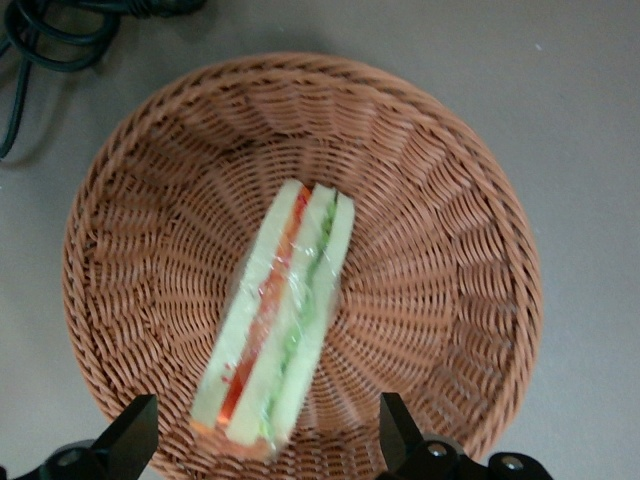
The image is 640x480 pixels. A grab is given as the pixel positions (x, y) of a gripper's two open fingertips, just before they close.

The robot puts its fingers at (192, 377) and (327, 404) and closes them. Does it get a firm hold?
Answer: Yes

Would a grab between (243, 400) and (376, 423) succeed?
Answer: No

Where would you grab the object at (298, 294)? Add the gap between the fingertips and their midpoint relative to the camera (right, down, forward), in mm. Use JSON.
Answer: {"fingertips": [[181, 347], [346, 387]], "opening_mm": 85, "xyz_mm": [-30, 60, 189]}

